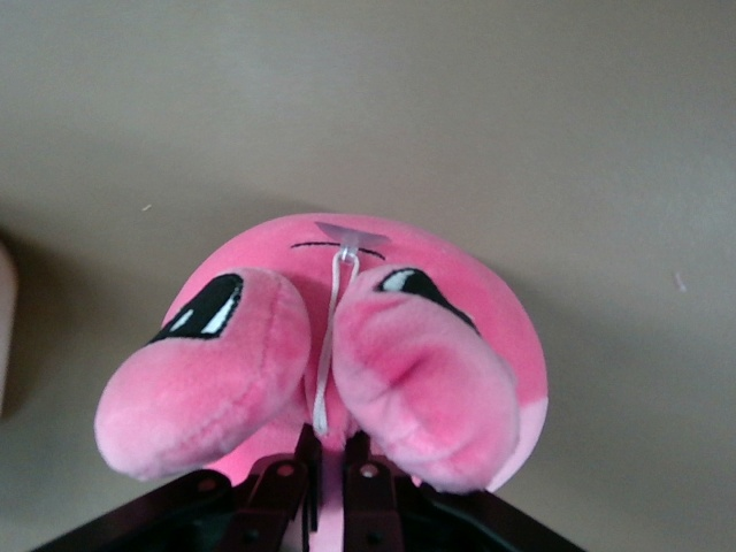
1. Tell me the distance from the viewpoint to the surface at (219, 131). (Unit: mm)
289 mm
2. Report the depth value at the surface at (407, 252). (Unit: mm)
163 mm
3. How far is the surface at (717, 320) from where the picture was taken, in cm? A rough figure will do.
29 cm
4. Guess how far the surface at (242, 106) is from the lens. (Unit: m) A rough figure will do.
0.28 m
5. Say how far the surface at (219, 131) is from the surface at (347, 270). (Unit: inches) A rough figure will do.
7 in
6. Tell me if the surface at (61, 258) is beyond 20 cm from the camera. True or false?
true
